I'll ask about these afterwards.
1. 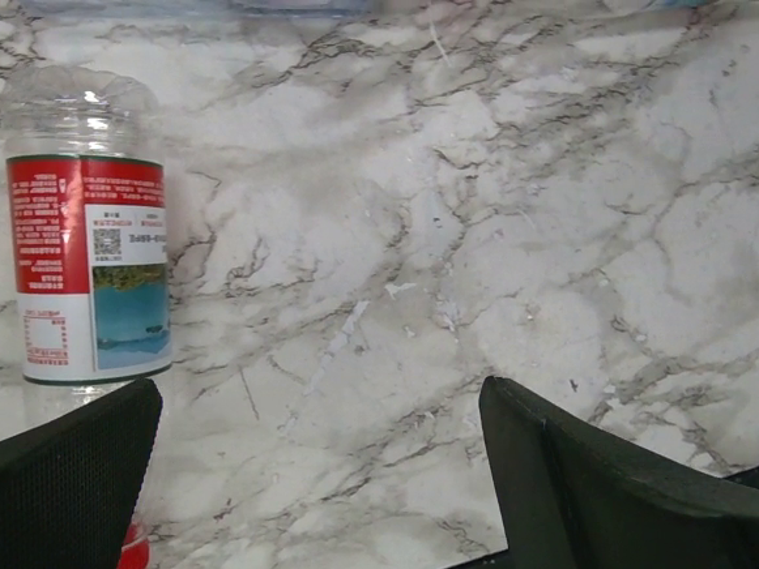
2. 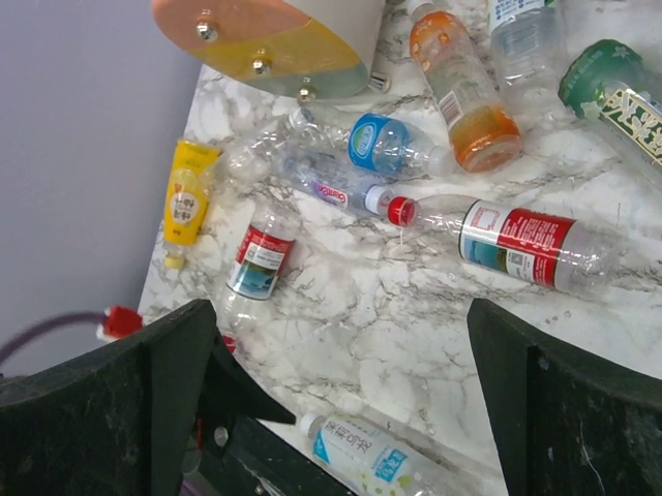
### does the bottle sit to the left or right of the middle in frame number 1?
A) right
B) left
B

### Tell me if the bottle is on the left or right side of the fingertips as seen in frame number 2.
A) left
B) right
B

